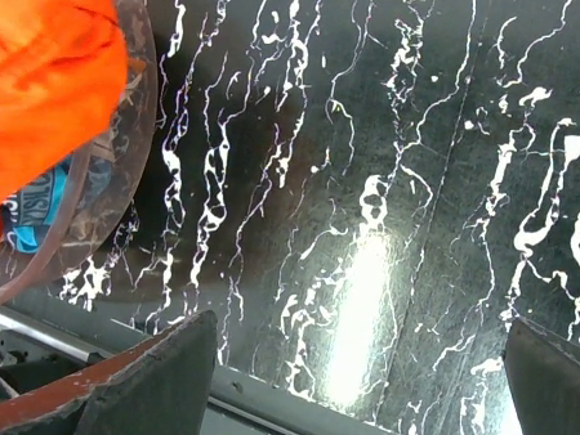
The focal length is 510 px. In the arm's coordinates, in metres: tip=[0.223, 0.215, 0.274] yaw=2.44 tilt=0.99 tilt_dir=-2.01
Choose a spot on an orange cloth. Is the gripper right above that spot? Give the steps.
Orange cloth: pixel (35, 48)
Where the gripper would land: (484, 307)
Offset right in the picture: about -0.234 m
Offset up in the picture: about 0.161 m
Picture right, in the arm's axes = (cos(yaw), sin(yaw)) = (cos(2.44), sin(2.44)) = (-0.764, 0.645)
Picture up, in the arm's axes = (-sin(yaw), cos(yaw)) = (-0.645, -0.764)
Move = offset right * picture right + offset up * picture up = -0.234 * (-0.764, 0.645) + 0.161 * (-0.645, -0.764) = (0.075, -0.274) m
Goal = tip + move = (0.223, 0.215) + (0.075, -0.274) = (0.298, -0.059) m
Length of the move = sqrt(0.075^2 + (-0.274)^2) = 0.284 m
Lined up (within 0.02 m)? 0.284 >= 0.02, so no
